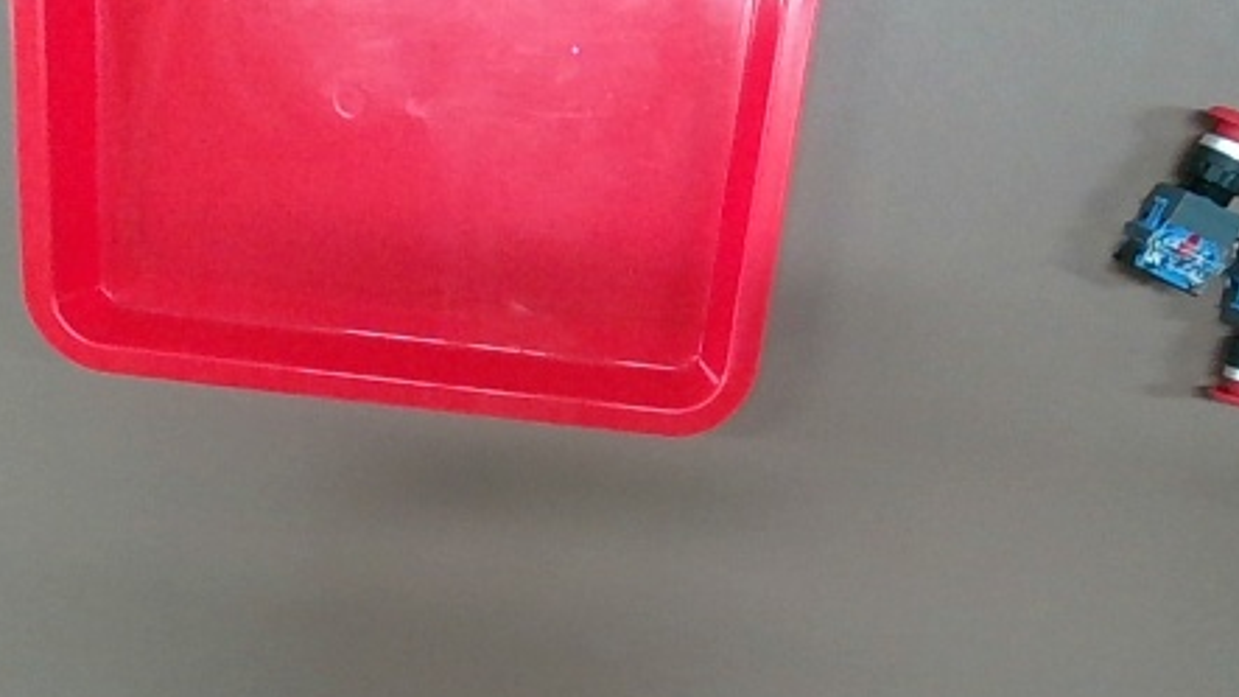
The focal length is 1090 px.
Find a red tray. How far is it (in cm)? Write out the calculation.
Position in the image: (418, 93)
Edge pixels: (16, 34), (795, 138)
Size in the image = sqrt((795 - 16)^2 + (138 - 34)^2) = 786 px
Physical size: about 33.2 cm
Depth = focal length * physical size / size in the image = 1090 * 33.2 / 786 = 46.0 cm
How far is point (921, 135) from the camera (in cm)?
49.3
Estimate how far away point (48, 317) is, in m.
0.49
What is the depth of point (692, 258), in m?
0.51
